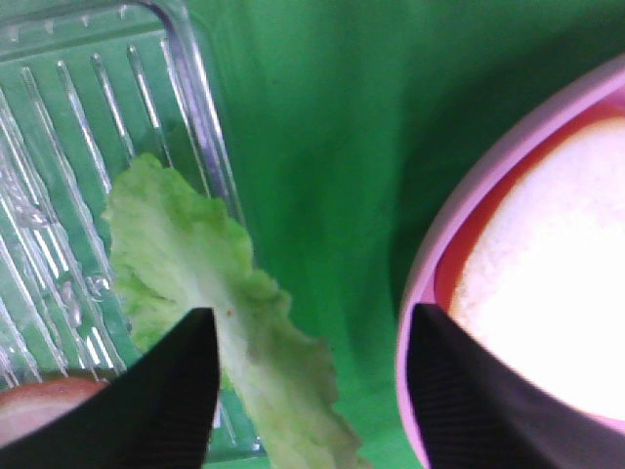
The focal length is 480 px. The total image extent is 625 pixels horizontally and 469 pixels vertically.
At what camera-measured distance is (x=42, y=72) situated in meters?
0.146

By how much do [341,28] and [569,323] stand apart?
113mm

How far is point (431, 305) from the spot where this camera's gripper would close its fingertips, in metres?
0.031

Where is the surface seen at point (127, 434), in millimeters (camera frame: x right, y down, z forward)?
(-25, 31, 67)

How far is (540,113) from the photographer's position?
5.06 inches

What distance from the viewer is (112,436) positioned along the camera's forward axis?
0.067m

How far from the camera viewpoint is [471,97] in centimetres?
14.7

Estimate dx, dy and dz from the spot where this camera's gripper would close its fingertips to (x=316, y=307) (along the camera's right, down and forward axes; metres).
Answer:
(0.002, 0.003, 0.058)

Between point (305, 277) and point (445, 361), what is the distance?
0.284ft

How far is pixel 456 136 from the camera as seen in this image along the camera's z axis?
0.152m

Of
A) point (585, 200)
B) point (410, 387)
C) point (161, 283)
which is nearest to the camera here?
point (410, 387)

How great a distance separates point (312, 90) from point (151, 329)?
104mm

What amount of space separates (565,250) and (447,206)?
0.117ft

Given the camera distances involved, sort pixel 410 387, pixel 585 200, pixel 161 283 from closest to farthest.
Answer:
pixel 410 387 → pixel 585 200 → pixel 161 283

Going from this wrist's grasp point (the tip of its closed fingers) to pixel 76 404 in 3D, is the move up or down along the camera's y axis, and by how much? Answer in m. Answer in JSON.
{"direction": "down", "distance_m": 0.043}

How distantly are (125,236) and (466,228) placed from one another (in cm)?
10.7

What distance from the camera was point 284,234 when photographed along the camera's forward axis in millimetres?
166

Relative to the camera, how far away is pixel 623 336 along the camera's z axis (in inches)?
5.98

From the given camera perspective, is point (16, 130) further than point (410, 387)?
Yes

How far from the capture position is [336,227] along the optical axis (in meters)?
0.165

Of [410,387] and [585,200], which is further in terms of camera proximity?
[585,200]

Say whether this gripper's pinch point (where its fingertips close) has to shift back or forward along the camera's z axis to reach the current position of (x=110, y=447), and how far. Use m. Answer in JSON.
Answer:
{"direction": "back", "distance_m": 0.057}

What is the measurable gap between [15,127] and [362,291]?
127mm

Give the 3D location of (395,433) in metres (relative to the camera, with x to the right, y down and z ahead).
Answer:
(0.036, 0.093, 0.206)

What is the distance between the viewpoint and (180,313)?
16.7 cm

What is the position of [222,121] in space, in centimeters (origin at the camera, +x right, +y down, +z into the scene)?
(-2.8, -2.9, 15.1)

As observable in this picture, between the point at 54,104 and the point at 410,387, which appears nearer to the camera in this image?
the point at 410,387
